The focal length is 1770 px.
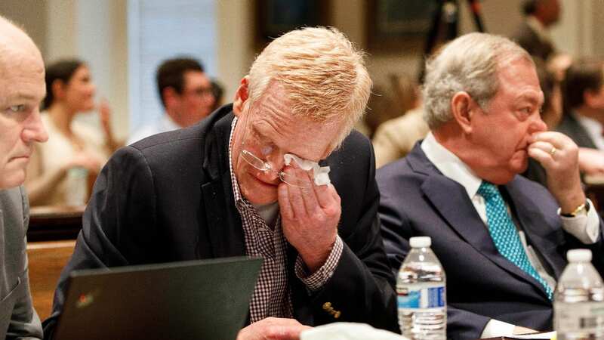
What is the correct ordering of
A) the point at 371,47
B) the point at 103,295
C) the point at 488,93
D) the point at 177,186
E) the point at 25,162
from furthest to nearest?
the point at 371,47 → the point at 488,93 → the point at 177,186 → the point at 25,162 → the point at 103,295

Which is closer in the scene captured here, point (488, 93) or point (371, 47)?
point (488, 93)

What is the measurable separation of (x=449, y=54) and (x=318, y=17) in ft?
38.7

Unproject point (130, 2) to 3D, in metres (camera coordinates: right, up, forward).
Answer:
(-1.59, 1.56, 16.52)

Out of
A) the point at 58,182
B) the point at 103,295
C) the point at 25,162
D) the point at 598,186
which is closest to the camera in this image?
the point at 103,295

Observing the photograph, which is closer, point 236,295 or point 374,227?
point 236,295

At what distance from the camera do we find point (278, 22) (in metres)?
16.8

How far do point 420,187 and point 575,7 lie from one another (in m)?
10.9

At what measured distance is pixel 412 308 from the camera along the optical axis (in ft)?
11.1

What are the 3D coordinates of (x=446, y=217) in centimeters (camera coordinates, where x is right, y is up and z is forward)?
(40, -13, 493)

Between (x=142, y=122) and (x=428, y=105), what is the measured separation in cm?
1156

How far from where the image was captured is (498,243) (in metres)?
4.98

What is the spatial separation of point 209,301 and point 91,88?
8944 mm

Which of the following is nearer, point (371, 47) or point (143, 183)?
point (143, 183)

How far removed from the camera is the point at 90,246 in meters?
3.66

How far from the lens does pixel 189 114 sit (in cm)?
1114

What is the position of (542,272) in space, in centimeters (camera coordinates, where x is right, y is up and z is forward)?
(69, -29, 511)

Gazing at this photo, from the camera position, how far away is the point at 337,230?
403 cm

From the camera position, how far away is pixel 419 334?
339 centimetres

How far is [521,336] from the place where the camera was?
3623 mm

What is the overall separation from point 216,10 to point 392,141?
7.61 meters

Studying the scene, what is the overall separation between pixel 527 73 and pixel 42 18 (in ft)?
32.2

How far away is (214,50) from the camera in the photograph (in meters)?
16.7
